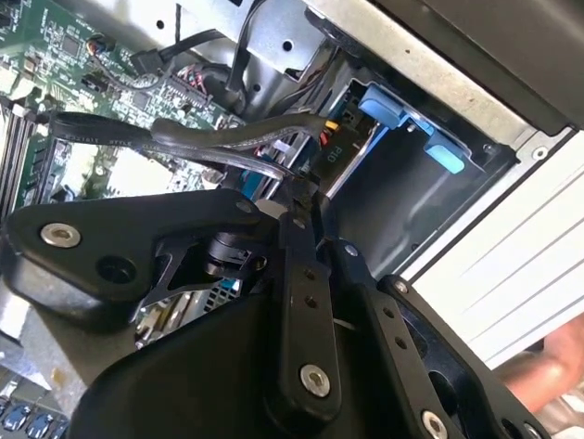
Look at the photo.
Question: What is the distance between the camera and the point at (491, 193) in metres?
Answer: 0.141m

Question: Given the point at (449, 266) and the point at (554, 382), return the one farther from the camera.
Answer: The point at (554, 382)

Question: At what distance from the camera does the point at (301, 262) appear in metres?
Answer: 0.097m

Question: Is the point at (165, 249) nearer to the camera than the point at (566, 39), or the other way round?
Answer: The point at (165, 249)

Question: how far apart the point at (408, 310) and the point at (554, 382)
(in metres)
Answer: 0.594m

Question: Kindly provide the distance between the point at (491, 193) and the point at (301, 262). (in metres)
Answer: 0.090m

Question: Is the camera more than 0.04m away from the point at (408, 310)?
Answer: Yep

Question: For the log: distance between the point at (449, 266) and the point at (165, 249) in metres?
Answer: 0.335m

